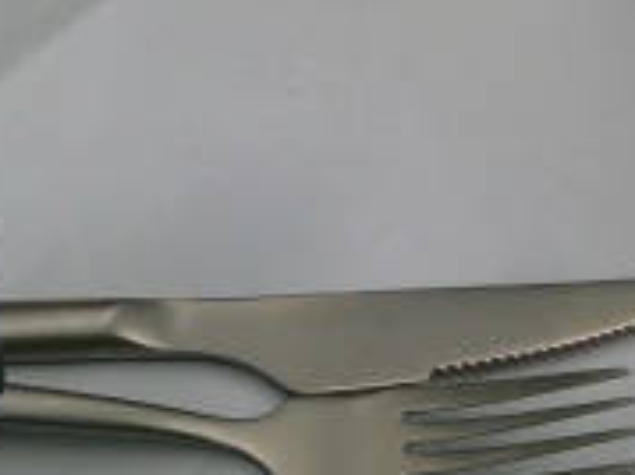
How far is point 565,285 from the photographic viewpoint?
0.167 meters

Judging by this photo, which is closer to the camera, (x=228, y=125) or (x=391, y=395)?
(x=391, y=395)

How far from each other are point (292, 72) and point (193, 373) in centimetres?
9.0

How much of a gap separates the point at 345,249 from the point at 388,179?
2.4 centimetres

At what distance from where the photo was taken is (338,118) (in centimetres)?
19.4

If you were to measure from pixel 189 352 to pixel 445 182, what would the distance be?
0.075m

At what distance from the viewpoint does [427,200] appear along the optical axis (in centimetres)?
18.1

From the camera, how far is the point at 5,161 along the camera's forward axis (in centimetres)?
17.4

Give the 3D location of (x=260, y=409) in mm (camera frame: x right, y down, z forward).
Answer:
(-11, 32, 146)

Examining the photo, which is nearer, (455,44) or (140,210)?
(140,210)

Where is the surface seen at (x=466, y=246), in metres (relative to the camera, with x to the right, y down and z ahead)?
(0.033, 0.002, 0.174)

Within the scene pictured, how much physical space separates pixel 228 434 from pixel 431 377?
0.134ft

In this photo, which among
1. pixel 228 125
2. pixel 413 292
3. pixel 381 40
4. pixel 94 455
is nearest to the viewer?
pixel 94 455

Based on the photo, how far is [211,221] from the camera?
0.171 m

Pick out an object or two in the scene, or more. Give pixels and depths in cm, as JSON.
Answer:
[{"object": "steel knife", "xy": [384, 331], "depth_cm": 15.6}]

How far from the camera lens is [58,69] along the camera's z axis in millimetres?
194

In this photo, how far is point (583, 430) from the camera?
5.93 inches

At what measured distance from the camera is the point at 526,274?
17.2 cm
